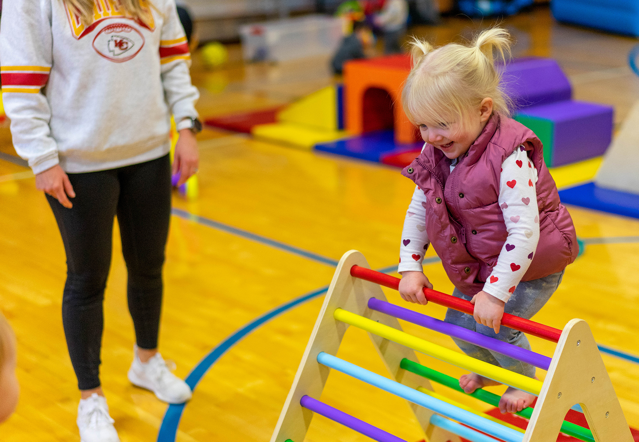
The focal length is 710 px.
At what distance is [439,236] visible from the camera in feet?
4.32

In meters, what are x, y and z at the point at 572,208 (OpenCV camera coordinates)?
(1.18, -0.06, 3.32)

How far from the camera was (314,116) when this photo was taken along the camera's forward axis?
4977 mm

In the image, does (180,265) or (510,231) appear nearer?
(510,231)

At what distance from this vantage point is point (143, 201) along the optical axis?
5.62 feet

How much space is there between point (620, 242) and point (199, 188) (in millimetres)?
2134

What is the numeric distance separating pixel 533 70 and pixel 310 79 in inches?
130

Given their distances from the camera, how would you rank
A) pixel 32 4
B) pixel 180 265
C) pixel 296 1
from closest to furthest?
1. pixel 32 4
2. pixel 180 265
3. pixel 296 1

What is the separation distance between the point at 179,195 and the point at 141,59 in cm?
218

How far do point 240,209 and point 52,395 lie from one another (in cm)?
168

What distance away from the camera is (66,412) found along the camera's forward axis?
188cm

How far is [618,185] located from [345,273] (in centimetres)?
247

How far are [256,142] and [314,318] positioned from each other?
2.70 metres

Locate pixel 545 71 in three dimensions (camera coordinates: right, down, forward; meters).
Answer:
(1.32, -0.87, 4.14)

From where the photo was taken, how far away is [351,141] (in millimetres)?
4547

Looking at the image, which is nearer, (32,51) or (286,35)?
(32,51)

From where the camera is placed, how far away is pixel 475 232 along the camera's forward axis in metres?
1.29

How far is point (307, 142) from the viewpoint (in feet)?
15.1

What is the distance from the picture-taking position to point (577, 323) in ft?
3.72

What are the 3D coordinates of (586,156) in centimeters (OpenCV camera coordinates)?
(149, -36, 395)

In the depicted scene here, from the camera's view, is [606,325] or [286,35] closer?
[606,325]

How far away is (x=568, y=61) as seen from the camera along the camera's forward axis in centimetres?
769

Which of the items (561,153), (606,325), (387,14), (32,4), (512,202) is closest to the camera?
(512,202)
